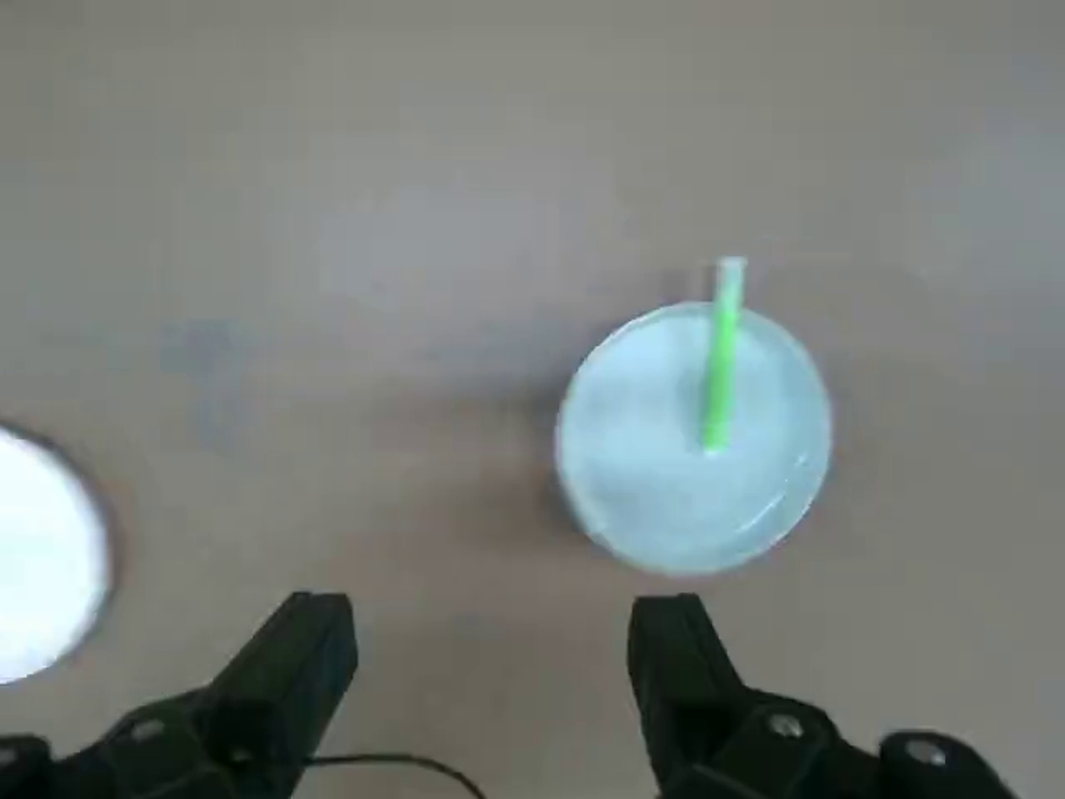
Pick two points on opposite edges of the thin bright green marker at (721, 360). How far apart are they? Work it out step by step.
Physical size ~ 13.3 cm
Opposite edges: (713, 453), (731, 256)
Apparent size = sqrt((731 - 713)**2 + (453 - 256)**2) = 198 px
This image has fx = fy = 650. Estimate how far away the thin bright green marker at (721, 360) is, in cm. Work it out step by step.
Depth = focal length * physical size / apparent size = 650 * 13.3 / 198 = 43.7 cm
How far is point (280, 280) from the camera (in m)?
0.427
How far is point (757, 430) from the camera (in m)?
0.444
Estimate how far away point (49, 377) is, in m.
0.430
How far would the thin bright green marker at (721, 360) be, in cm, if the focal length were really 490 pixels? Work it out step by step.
Depth = focal length * physical size / apparent size = 490 * 13.3 / 198 = 32.9 cm
